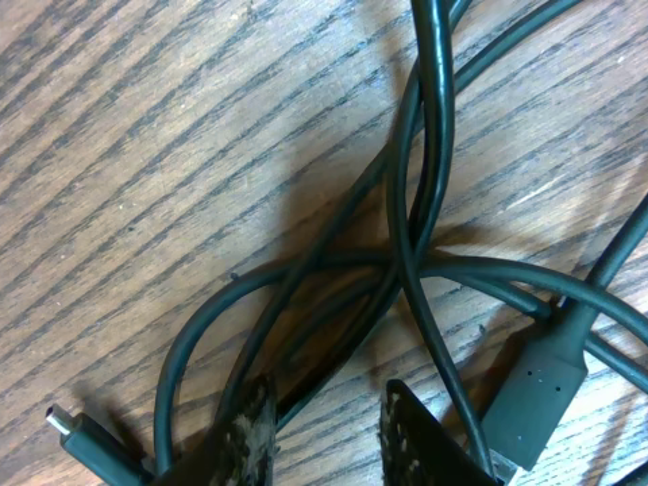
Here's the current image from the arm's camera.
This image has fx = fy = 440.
How far away does point [502, 393] sit from the point where this was shot?
Point [502, 393] sits about 94 mm away.
Report the depth value at point [585, 374].
Point [585, 374] sits about 92 mm away.
Give me the range from the camera to point [300, 122].
Depth: 94 mm.
What depth does the camera see point [158, 69] at?
Approximately 96 mm.
What's the distance between point [120, 83] and point [343, 38]?
That's roughly 50 mm.
What is the distance between the camera and point [343, 38]?
It's about 90 mm away.
the depth at point [246, 70]?
About 94 mm.
